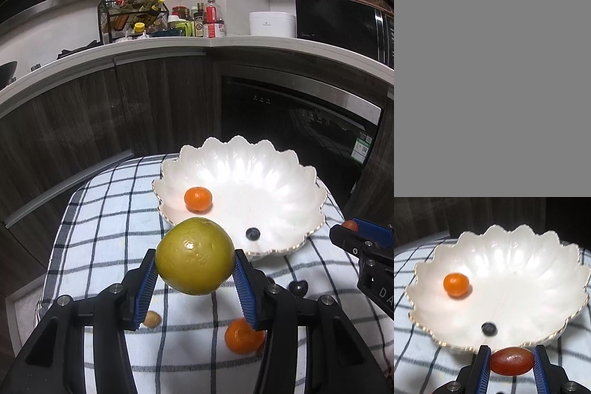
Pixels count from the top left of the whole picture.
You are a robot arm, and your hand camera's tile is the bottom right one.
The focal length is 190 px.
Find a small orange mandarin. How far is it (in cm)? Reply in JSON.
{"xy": [456, 285], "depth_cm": 30.5}
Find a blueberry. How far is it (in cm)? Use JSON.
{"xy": [489, 328], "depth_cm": 26.1}
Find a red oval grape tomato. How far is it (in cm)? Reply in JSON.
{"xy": [511, 361], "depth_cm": 11.2}
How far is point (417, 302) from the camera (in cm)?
26.2
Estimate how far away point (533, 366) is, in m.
0.116
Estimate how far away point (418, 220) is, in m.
0.580
